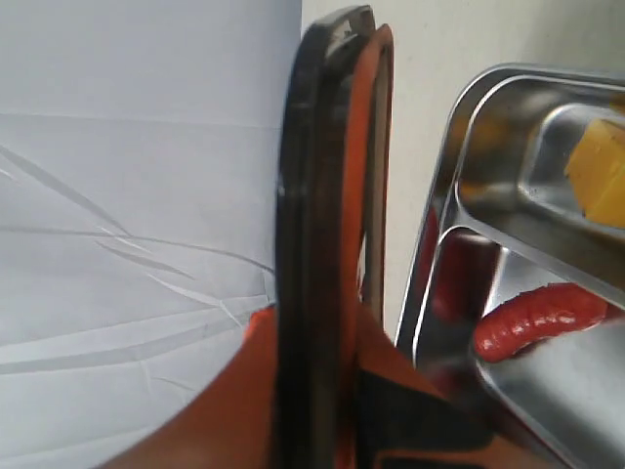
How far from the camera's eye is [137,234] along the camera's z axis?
24.24 inches

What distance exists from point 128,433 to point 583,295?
60.9cm

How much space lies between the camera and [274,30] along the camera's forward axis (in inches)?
25.65

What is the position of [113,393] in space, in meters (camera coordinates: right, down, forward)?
(-0.258, 0.236, 0.636)

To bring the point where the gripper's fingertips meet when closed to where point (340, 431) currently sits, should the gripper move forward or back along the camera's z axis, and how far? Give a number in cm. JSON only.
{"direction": "back", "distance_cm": 3.6}

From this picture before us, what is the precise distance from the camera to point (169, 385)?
0.668 m

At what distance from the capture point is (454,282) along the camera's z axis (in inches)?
12.73

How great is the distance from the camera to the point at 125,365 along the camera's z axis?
63.7 cm

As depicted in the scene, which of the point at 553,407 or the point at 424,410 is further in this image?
the point at 553,407

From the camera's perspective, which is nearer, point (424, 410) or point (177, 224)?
point (424, 410)

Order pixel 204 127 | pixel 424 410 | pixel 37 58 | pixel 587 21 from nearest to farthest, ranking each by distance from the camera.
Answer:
pixel 424 410
pixel 587 21
pixel 37 58
pixel 204 127

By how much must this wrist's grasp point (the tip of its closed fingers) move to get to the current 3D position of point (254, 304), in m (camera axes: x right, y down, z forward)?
(-0.085, 0.103, 0.589)

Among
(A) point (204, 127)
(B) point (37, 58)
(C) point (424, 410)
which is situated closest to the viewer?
(C) point (424, 410)

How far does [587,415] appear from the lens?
271 millimetres

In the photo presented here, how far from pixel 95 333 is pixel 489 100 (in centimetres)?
54.9

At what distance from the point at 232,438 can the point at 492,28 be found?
339 millimetres

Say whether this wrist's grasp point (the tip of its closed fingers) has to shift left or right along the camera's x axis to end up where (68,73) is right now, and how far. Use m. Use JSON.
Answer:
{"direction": "left", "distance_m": 0.275}

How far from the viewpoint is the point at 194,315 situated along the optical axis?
66.9 centimetres

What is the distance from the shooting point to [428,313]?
324mm

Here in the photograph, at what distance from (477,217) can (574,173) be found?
2.19 inches

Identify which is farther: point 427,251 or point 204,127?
point 204,127

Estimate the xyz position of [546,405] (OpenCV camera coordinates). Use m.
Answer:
(0.143, 0.117, 0.294)

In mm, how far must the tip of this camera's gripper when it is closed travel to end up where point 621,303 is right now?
158

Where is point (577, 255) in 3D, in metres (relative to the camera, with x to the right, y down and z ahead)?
(0.132, 0.021, 0.240)

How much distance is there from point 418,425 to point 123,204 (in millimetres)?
589

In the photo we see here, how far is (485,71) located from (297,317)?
0.729 feet

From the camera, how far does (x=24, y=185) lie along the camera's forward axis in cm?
54.9
